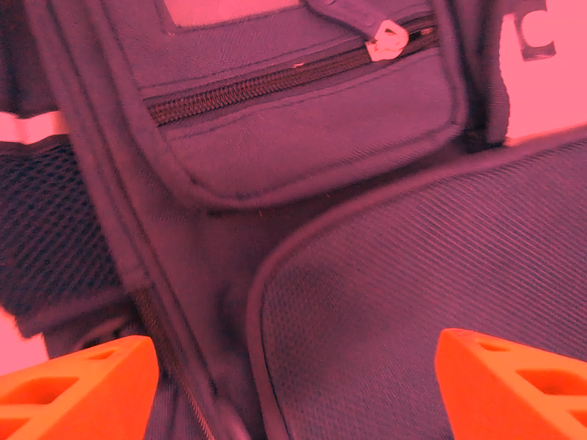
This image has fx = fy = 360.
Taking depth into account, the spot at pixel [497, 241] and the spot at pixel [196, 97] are 11.3 cm apart.
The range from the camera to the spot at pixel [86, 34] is 11.0 cm.
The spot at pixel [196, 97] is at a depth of 11.1 cm.
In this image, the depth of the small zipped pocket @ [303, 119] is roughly 12.0 cm.
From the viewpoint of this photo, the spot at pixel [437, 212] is 12.1 cm away.
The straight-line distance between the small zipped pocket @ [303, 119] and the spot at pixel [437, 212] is 5.5 cm.
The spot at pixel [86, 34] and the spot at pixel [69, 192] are 5.2 cm apart.
